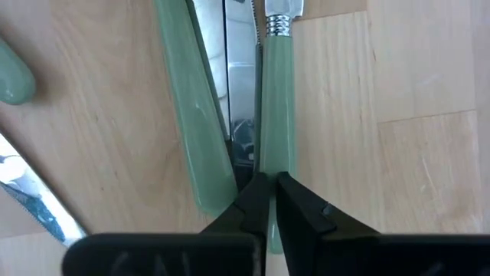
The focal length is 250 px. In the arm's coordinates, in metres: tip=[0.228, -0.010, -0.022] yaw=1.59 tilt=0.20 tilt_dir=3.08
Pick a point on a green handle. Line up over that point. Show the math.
Green handle: pixel (276, 115)
Going straight down, the gripper lands at: (269, 181)
Offset right in the image ≈ 0.001 m
Offset up in the image ≈ 0.029 m
Image right, in the arm's axes = (cos(yaw), sin(yaw)) = (cos(1.59), sin(1.59)) = (-0.019, 1.000)
Image up, in the arm's axes = (-sin(yaw), cos(yaw)) = (-1.000, -0.019)
Move = offset right × image right + offset up × image up = 0.001 × (-0.019, 1.000) + 0.029 × (-1.000, -0.019) = (-0.029, 0.000) m
New position = tip + move = (0.228, -0.010) + (-0.029, 0.000) = (0.199, -0.010) m
Distance to move = √((-0.029)² + 0.000²) = 0.029 m
Already lined up (within 0.02 m)? 0.029 ≥ 0.02, so no
